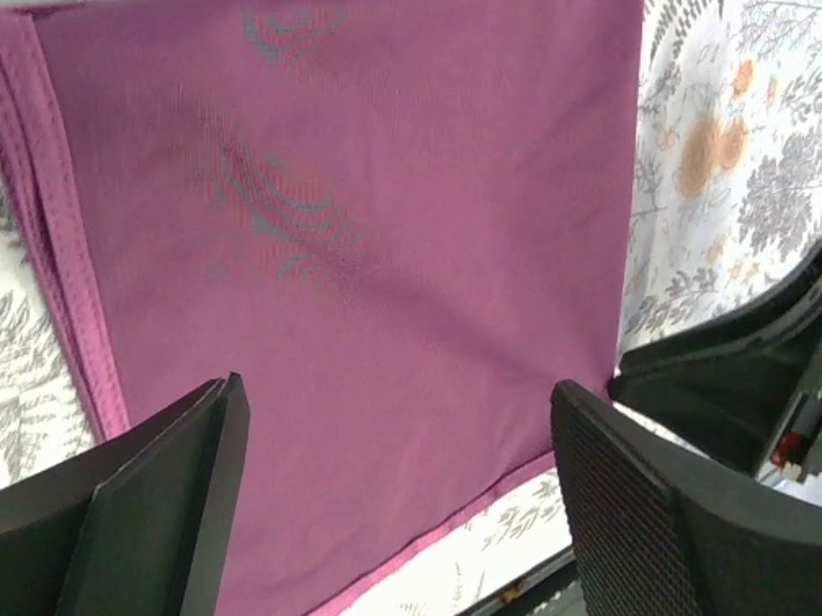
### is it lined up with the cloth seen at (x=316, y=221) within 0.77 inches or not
Nope.

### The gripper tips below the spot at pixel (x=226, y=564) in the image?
Nope.

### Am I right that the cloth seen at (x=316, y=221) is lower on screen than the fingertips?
Nope.

